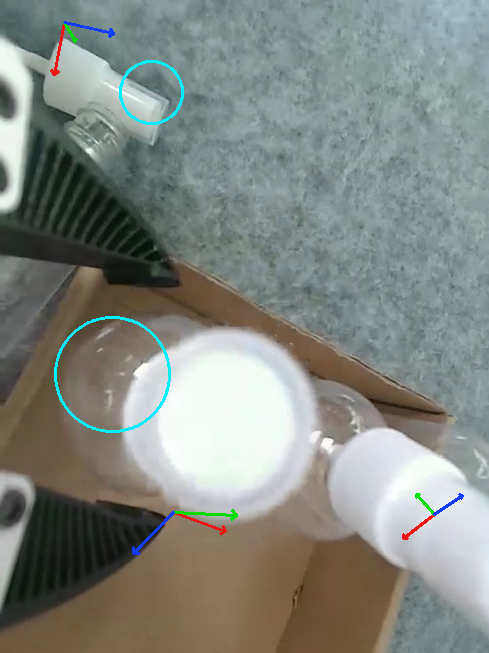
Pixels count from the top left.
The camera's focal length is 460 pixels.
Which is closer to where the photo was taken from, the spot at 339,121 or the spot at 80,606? spot at 80,606
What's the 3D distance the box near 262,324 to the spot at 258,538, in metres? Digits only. 0.09
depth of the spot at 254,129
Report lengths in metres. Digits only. 0.20
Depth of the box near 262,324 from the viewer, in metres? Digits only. 0.17
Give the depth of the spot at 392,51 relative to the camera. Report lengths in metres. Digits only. 0.24
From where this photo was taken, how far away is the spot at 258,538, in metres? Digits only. 0.20
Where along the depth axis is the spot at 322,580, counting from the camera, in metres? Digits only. 0.20
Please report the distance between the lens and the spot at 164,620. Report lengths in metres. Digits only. 0.18
